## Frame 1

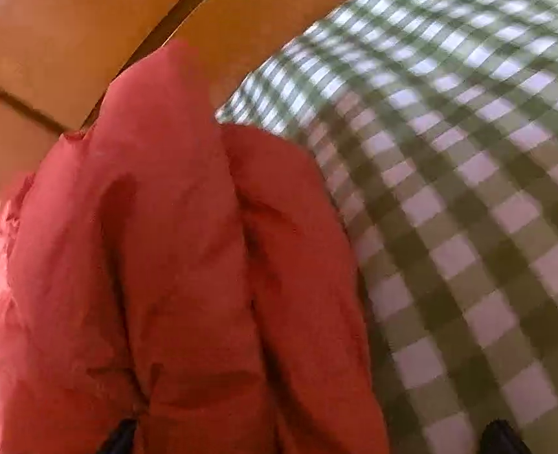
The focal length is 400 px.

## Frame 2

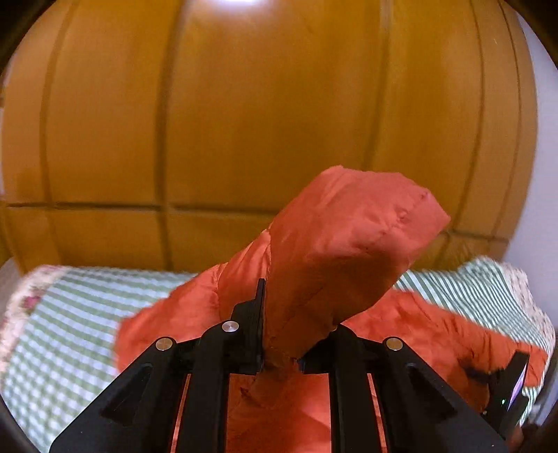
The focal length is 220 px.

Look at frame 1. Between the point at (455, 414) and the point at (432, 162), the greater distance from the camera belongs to the point at (432, 162).
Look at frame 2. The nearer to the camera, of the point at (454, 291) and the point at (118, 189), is the point at (118, 189).
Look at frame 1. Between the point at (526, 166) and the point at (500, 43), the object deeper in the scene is the point at (500, 43).
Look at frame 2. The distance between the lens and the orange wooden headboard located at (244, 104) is 307 millimeters.
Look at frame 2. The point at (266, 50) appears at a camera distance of 259 millimeters.
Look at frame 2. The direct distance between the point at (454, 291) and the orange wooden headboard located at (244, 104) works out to 667 millimeters.
